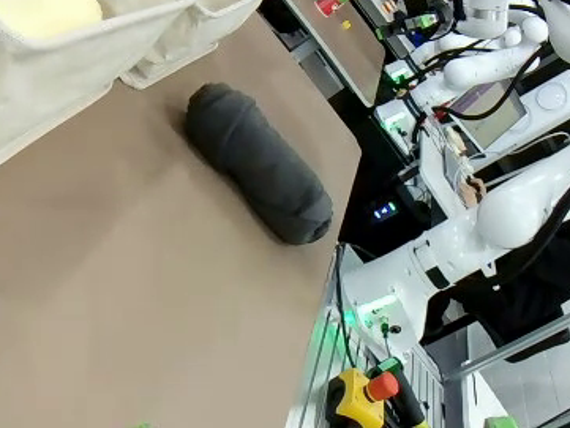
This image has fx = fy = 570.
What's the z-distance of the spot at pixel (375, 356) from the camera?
That's 39.1 in.
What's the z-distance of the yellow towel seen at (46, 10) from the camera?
That's 15.9 in.
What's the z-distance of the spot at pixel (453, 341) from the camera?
That's 107.7 in.
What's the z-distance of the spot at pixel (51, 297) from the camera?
That's 14.3 in.
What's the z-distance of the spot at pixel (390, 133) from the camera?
That's 81.3 in.
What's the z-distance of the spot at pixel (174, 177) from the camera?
That's 22.1 in.
